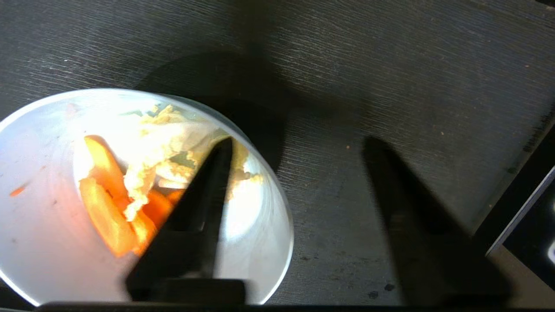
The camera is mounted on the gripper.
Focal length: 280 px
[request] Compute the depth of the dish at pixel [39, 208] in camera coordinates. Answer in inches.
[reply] Maybe 4.6in.
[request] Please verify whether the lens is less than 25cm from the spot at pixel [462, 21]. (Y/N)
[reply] Y
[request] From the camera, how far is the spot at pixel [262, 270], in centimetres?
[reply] That's 12.5cm.
